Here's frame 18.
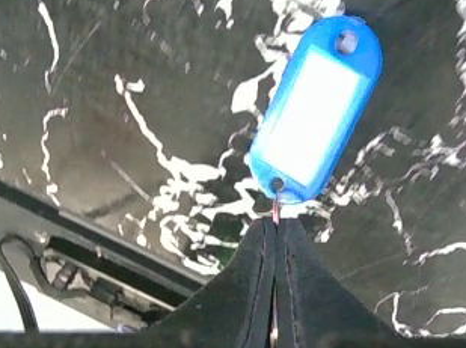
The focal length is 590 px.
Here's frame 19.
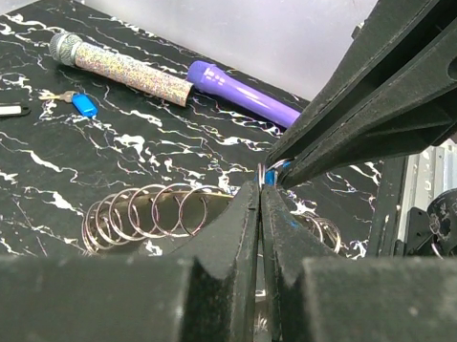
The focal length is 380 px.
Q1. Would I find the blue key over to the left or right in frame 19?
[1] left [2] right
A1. 1

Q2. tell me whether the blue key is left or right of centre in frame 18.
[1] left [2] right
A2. 2

